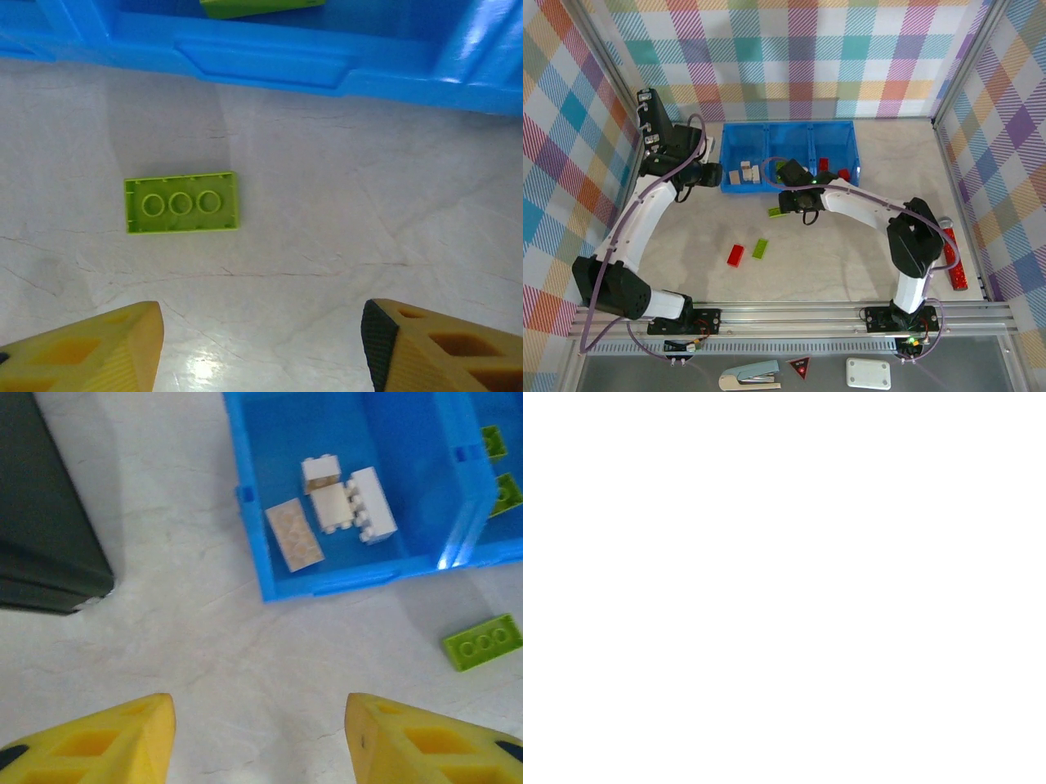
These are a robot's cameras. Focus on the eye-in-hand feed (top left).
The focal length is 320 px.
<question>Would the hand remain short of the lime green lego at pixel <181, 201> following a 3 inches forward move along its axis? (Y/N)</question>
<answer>Y</answer>
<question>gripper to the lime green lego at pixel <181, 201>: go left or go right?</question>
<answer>Hmm, left.</answer>
